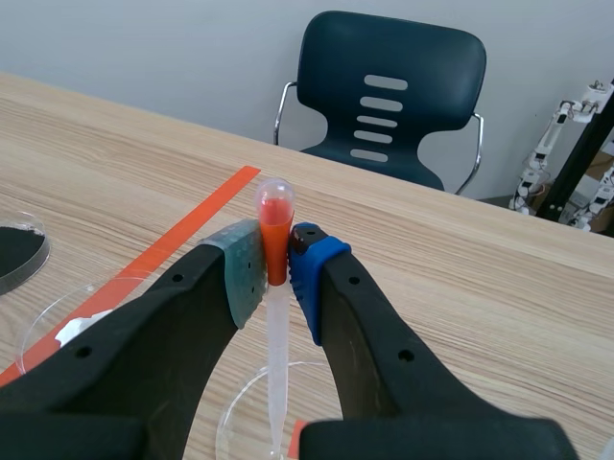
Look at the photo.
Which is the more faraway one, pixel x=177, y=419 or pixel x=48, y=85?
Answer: pixel x=48, y=85
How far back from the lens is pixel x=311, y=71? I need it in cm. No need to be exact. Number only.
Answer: 93
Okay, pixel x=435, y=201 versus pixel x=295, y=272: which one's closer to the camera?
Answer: pixel x=295, y=272
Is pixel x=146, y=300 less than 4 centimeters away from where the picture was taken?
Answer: No
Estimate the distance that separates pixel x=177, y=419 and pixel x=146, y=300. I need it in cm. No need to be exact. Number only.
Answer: 3
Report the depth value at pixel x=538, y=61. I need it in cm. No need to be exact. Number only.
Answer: 126
